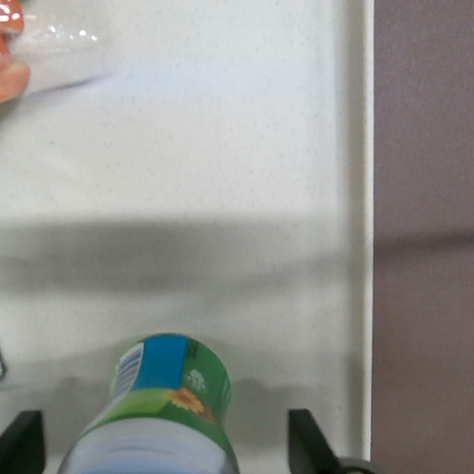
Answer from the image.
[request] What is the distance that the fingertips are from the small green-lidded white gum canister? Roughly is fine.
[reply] 5 centimeters
